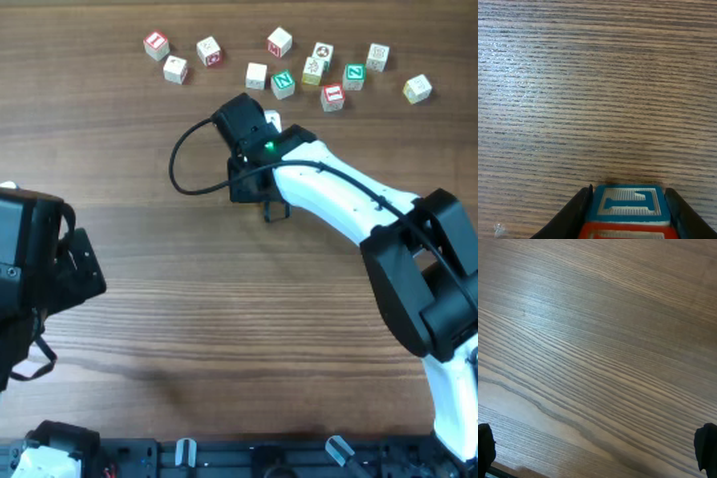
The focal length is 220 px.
how far to the tower seen at (627,200) from the fingertips
A rough figure will do.
Answer: approx. 1cm
